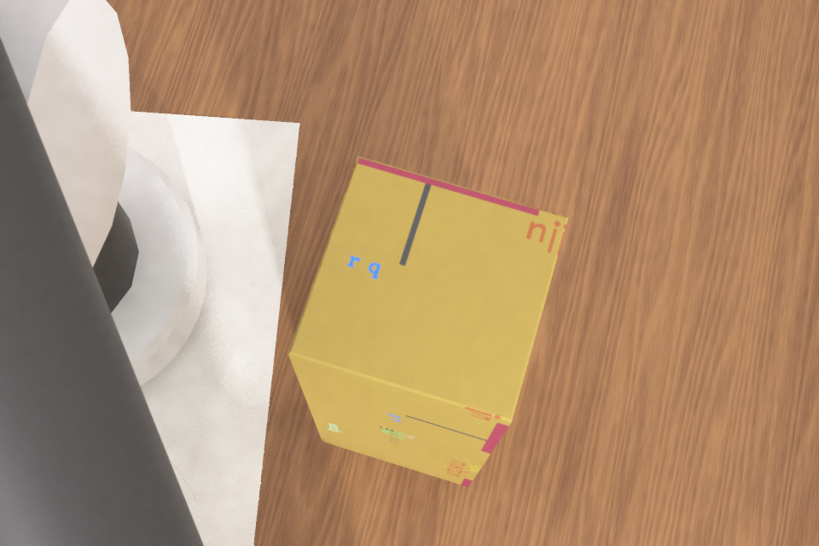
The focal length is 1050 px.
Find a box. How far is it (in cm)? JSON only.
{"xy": [423, 319], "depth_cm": 34.4}
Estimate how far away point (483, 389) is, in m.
0.337
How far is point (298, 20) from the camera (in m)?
0.591
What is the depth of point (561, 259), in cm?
55.0
